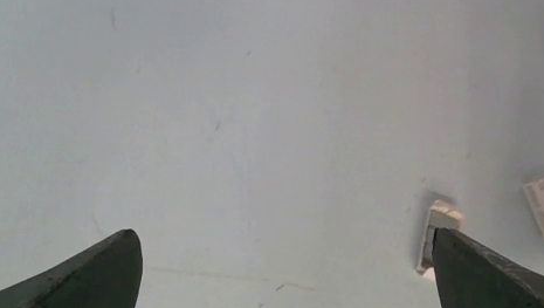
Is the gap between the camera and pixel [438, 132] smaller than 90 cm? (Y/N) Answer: Y
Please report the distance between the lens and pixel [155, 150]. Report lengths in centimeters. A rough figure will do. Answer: ~36 cm
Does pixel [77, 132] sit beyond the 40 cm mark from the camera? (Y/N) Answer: N
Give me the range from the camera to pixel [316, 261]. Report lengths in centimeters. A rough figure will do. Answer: ~37 cm
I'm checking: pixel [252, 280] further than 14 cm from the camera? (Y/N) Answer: Y
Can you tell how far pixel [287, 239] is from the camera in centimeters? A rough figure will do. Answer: ~37 cm
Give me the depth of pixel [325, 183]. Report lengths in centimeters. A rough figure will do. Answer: ~40 cm
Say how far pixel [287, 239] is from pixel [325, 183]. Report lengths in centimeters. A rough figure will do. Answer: ~6 cm
